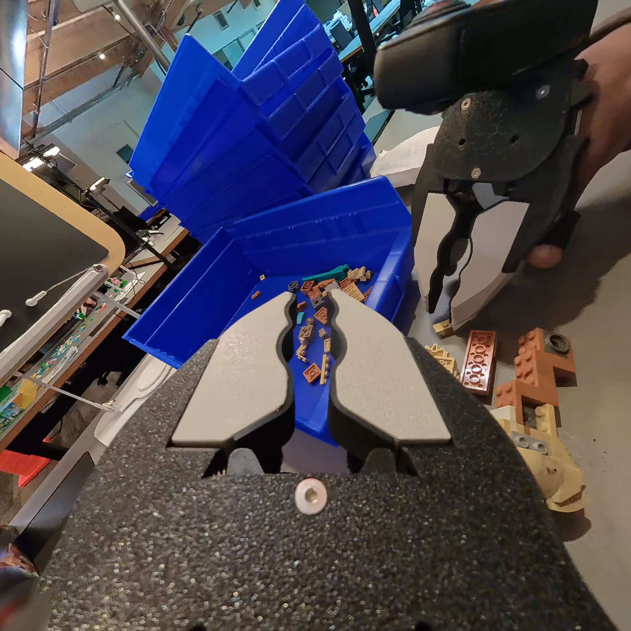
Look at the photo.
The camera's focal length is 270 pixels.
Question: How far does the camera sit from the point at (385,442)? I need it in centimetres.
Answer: 6.4

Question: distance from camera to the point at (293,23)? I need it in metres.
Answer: 0.356

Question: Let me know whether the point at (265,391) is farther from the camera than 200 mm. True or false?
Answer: False

